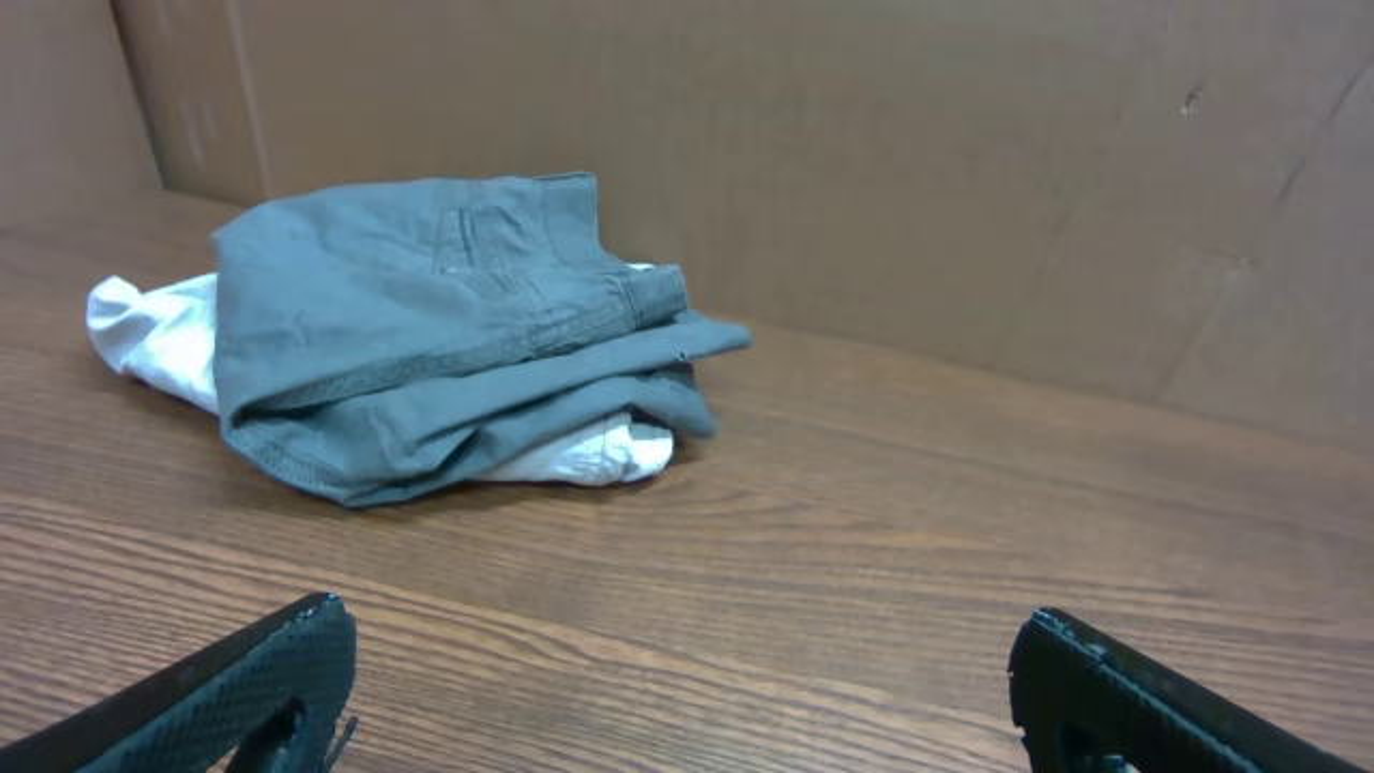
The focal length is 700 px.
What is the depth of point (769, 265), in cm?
59.3
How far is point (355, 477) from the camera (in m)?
0.32
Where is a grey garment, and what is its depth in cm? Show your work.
Location: (441, 331)
Edge pixels: (215, 364), (688, 302)
Apparent size = sqrt((688 - 215)^2 + (364 - 302)^2) = 477 px
Real size ≈ 25.5 cm
Depth = focal length * real size / apparent size = 700 * 25.5 / 477 = 37.4 cm
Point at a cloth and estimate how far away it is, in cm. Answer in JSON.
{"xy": [151, 329], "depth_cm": 36.1}
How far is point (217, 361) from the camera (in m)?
0.33
